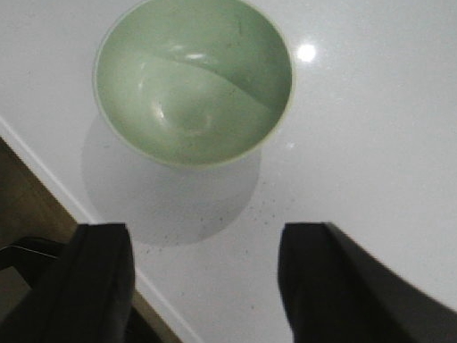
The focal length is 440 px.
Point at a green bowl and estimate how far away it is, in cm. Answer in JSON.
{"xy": [193, 80], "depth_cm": 33.4}
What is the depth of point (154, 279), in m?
0.306
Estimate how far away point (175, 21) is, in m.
0.320
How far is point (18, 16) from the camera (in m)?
0.376
